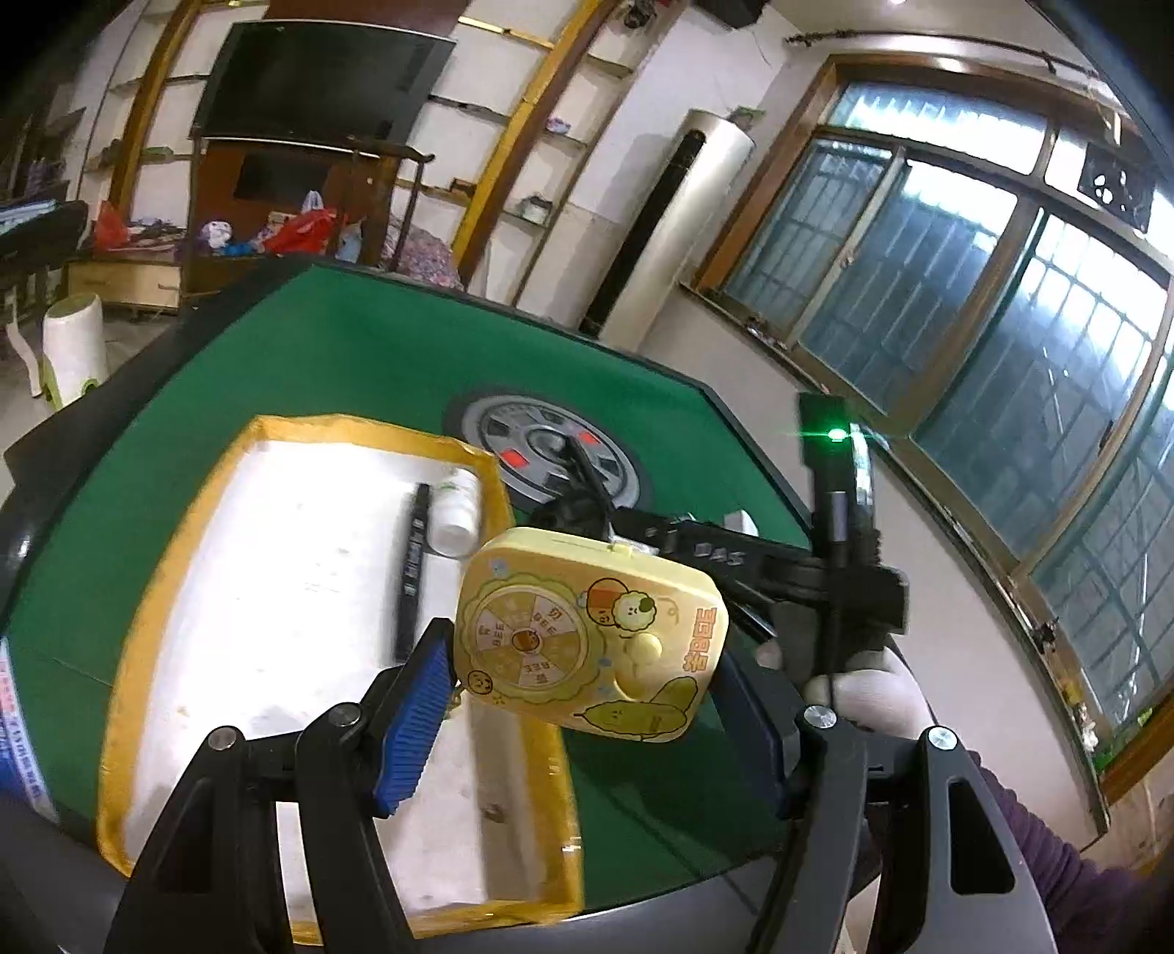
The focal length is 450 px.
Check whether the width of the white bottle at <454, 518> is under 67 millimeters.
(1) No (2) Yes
2
